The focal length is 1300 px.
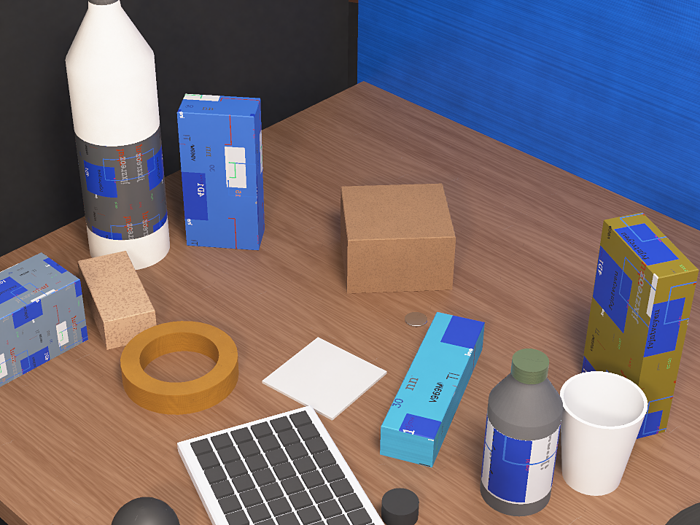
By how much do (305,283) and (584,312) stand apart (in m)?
0.295

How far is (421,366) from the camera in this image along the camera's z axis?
4.000ft

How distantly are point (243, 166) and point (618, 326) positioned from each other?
1.443 feet

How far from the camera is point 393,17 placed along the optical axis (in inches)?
65.98

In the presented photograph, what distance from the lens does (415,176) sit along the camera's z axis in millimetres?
1567

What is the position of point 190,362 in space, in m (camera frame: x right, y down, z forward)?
(-0.157, 0.099, 1.276)

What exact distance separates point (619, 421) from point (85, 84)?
0.604 meters

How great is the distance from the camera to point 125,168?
132.8cm

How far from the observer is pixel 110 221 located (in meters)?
1.365

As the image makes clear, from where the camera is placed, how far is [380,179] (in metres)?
1.560

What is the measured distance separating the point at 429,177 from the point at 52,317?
518 mm

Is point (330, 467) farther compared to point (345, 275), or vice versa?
point (345, 275)

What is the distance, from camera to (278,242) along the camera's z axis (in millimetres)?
1448

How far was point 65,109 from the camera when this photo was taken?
4.806 feet

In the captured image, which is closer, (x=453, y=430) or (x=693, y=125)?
(x=453, y=430)

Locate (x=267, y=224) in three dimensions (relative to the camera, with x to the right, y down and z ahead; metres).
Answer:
(-0.093, -0.043, 1.476)

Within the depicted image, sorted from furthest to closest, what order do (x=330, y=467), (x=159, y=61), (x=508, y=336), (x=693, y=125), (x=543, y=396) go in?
(x=159, y=61) > (x=693, y=125) > (x=508, y=336) > (x=330, y=467) > (x=543, y=396)

